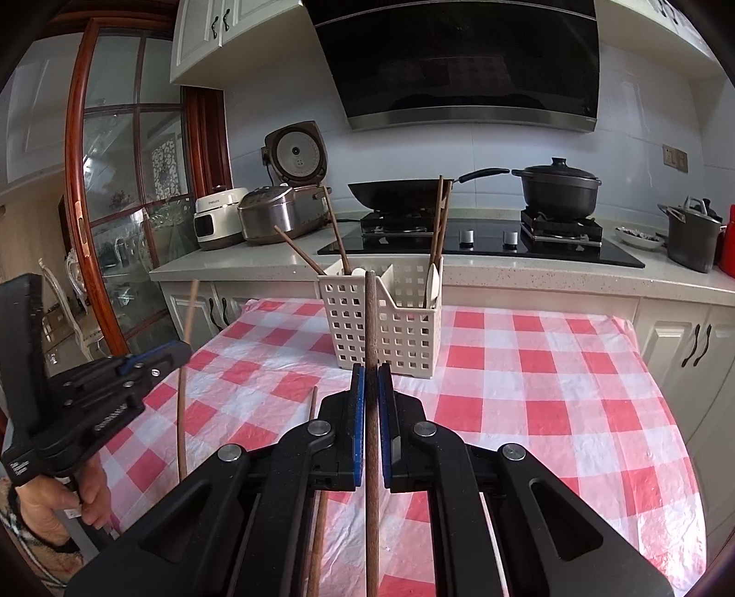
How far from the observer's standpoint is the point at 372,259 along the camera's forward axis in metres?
0.407

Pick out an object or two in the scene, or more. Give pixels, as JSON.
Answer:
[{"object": "darker chopstick", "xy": [371, 331]}]

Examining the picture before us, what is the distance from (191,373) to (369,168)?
0.959 meters

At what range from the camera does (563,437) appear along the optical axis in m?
0.232

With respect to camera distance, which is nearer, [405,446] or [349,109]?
[405,446]

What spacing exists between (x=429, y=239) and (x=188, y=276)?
2.455ft

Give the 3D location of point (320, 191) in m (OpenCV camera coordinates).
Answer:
(-0.169, -0.384, 0.961)

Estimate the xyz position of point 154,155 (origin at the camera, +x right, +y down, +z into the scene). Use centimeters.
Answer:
(-100.4, -68.2, 93.3)

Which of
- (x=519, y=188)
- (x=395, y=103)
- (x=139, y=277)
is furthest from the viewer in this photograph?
(x=139, y=277)

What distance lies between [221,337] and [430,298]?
43.6 cm

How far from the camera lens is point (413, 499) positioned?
21.1cm

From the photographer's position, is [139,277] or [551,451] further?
[139,277]

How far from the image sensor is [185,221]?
1.325 meters

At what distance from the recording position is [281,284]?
679mm

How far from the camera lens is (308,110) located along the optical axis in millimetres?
1012

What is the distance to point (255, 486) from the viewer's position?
63mm

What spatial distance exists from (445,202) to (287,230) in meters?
0.643

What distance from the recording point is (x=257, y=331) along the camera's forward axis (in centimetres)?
54.4
